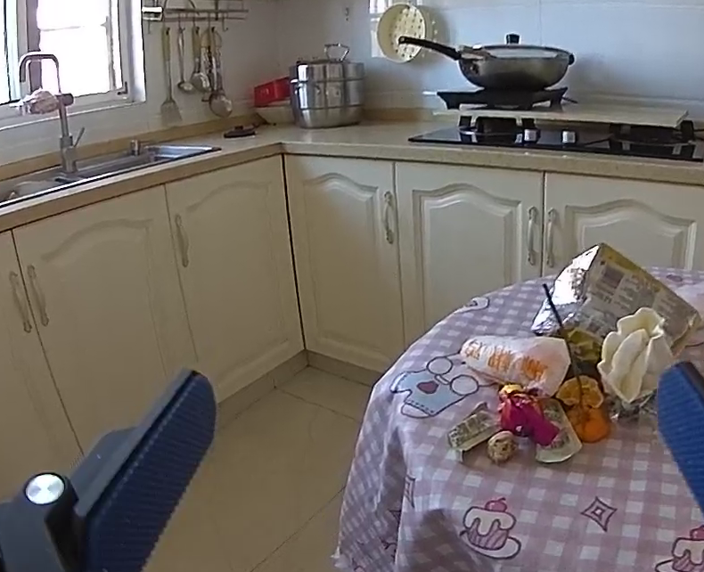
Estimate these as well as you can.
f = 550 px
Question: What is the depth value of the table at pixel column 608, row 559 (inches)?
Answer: 11.5 inches

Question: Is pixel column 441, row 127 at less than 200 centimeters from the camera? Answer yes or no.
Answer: Yes

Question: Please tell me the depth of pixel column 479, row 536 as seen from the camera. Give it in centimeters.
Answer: 34.0 centimeters

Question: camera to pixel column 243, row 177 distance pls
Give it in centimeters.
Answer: 151.7 centimeters

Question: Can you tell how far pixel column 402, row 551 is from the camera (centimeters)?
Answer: 42.5 centimeters

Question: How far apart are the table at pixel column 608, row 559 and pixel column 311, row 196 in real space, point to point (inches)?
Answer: 55.7 inches

